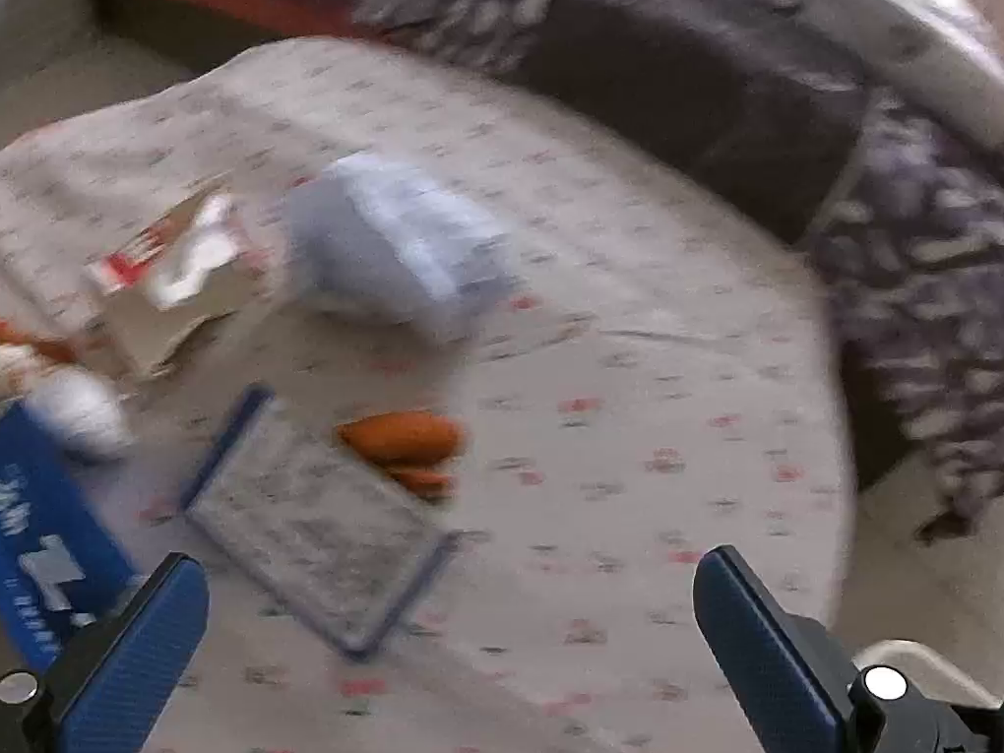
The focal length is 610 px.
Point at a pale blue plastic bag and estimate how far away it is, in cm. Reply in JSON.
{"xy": [396, 252], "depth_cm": 21.9}
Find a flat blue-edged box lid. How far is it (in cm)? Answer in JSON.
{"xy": [317, 537], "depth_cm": 19.8}
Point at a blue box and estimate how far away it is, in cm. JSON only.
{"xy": [31, 537], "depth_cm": 17.1}
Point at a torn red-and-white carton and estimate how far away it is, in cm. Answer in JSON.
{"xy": [179, 291], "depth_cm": 24.6}
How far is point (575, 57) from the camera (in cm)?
42.4
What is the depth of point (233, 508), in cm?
20.3
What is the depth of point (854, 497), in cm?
55.9
